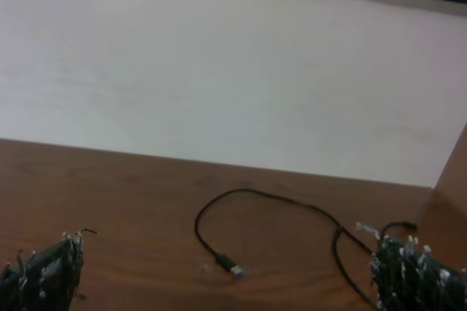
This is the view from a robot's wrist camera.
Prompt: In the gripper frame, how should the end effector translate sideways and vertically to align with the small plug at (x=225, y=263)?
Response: right 4 mm / down 214 mm

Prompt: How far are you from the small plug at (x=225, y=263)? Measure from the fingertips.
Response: around 314 mm

